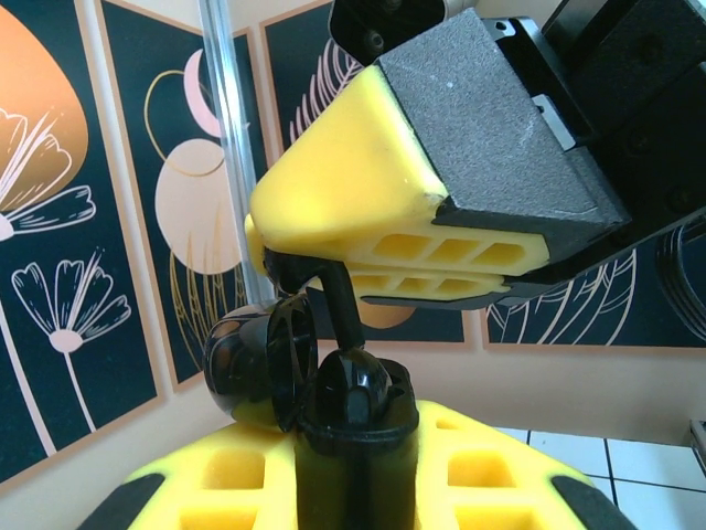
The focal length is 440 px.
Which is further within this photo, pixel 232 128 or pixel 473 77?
pixel 232 128

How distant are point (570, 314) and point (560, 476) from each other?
2.229 ft

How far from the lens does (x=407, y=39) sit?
14.7 cm

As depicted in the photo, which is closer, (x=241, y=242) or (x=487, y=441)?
(x=487, y=441)

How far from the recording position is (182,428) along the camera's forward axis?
2.403 ft

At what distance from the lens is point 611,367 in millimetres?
662

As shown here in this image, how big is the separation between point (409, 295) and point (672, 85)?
0.074 meters

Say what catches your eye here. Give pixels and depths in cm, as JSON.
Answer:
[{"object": "tiny black stemmed plastic earbud", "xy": [340, 300], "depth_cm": 9.4}]

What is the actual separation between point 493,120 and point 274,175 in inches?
1.80

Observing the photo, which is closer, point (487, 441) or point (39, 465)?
point (487, 441)

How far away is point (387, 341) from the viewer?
82.5 centimetres

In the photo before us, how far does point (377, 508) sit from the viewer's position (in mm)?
68

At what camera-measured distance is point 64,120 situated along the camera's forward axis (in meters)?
0.587

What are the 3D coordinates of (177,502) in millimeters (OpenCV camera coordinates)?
(-26, 35, 65)

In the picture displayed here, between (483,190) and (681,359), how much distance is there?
71.9 cm

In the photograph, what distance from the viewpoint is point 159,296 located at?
2.325 feet

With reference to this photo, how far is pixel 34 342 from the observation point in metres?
0.540

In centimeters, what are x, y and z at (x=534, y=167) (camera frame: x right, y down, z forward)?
(3.6, -2.0, 8.5)
